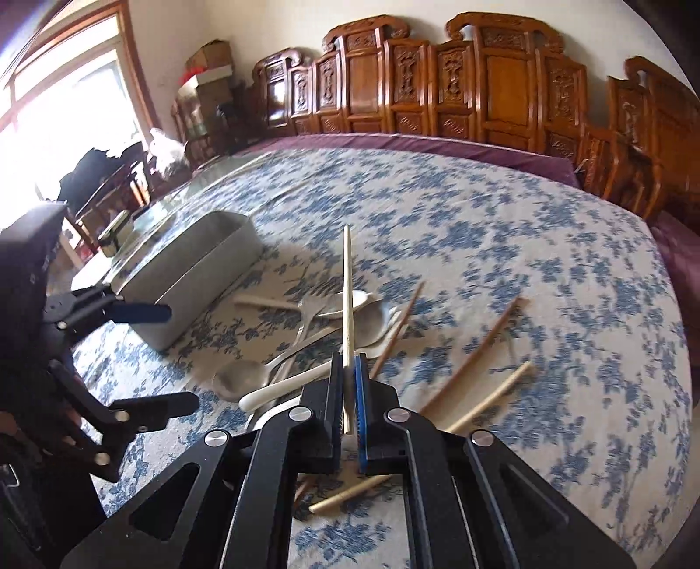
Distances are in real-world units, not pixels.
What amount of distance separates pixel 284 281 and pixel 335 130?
1340mm

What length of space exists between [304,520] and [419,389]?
0.416 feet

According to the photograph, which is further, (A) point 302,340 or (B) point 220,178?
(B) point 220,178

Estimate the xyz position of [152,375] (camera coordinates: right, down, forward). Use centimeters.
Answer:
(-22.2, 9.0, 23.5)

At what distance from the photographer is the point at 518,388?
0.166 meters

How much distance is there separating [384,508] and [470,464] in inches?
4.68

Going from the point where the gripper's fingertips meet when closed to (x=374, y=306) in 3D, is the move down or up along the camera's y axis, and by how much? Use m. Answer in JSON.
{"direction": "up", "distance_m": 0.027}

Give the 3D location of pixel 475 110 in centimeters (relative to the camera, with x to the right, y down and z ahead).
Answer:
(52.5, -76.5, 82.9)

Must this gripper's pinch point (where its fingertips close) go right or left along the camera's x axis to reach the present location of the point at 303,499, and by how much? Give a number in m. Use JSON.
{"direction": "left", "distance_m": 0.031}

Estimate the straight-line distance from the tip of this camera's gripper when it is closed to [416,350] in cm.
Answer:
9.8

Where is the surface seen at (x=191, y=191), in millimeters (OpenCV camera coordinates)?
(-502, -335, 713)

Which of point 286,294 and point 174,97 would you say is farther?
point 174,97

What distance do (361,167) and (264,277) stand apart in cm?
33.5

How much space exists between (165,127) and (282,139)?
114.7cm

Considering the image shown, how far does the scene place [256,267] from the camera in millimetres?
330

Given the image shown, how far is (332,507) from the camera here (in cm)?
13.6

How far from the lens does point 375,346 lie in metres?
0.215

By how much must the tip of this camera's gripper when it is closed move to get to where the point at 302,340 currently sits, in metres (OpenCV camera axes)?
(-0.042, 0.004, 0.107)

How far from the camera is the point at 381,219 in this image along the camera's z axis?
1.161ft

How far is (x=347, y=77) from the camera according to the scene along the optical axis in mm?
1073

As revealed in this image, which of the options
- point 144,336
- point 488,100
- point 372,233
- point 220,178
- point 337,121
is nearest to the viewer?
point 144,336

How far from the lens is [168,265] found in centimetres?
33.5

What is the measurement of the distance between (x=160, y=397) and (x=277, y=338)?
0.137m

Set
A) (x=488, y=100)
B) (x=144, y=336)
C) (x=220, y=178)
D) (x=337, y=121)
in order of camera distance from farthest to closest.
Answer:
1. (x=337, y=121)
2. (x=488, y=100)
3. (x=220, y=178)
4. (x=144, y=336)

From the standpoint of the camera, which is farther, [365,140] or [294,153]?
[365,140]

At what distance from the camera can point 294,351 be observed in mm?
230

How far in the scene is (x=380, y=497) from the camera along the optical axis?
137 mm
